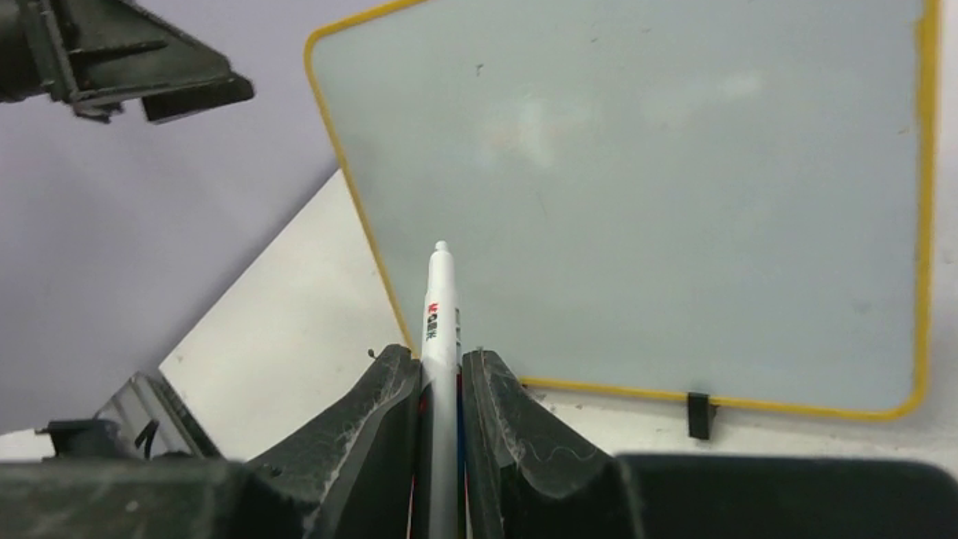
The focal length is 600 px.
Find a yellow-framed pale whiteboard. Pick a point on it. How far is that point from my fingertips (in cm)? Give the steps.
Where the fingertips would meet: pixel (439, 359), depth ≈ 14.9 cm
Yellow-framed pale whiteboard: pixel (643, 123), depth ≈ 32.0 cm
Ahead = object depth - fingertip depth = 32.0 - 14.9 = 17.1 cm
Right of the fingertips ≈ 10.6 cm
Down from the fingertips ≈ -10.6 cm
Straight-line distance = √(ahead² + right² + down²) = √(17.1² + 10.6² + (-10.6)²) = 22.7 cm
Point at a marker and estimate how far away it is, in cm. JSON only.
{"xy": [437, 497], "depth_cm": 10.2}
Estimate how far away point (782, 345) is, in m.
0.343
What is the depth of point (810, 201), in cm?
29.6
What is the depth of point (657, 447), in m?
0.393
